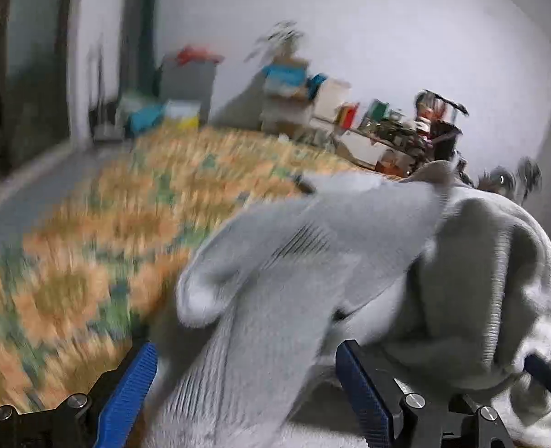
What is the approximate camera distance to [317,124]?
2.22 meters

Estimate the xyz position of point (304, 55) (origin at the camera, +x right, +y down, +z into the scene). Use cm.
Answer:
(29.1, -153.4, 220.1)

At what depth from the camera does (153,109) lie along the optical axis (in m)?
2.10

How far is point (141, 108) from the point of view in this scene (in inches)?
84.90

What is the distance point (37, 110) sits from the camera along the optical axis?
1.42 meters

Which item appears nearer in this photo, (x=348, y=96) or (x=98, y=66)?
(x=98, y=66)

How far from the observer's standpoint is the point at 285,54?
7.221 feet

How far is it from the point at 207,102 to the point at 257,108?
0.48 meters

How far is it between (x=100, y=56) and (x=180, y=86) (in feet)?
2.81

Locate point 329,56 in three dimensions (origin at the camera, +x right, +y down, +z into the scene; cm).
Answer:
(50.8, -151.1, 217.2)

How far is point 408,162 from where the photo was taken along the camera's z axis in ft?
6.91

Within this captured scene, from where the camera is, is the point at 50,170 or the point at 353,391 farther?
the point at 50,170

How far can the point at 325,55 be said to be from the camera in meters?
2.17

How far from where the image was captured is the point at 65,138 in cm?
183.1

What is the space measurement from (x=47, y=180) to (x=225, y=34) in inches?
77.03

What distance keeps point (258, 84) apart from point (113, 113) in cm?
135.6

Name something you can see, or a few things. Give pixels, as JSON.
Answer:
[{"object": "light grey knitted garment", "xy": [296, 253]}, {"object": "flower-patterned bedspread", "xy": [81, 230]}]

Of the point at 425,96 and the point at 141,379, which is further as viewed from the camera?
the point at 425,96
